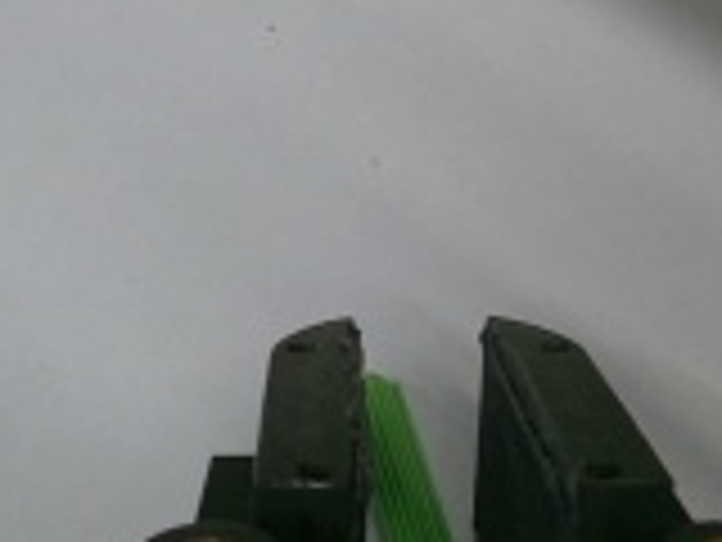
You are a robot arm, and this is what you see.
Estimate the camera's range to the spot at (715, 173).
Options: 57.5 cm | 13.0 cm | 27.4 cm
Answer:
13.0 cm
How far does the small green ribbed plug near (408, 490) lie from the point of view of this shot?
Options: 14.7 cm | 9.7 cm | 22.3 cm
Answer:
9.7 cm
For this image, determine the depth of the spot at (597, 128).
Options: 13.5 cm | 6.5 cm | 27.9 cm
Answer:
13.5 cm
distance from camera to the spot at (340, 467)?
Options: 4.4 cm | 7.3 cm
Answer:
7.3 cm
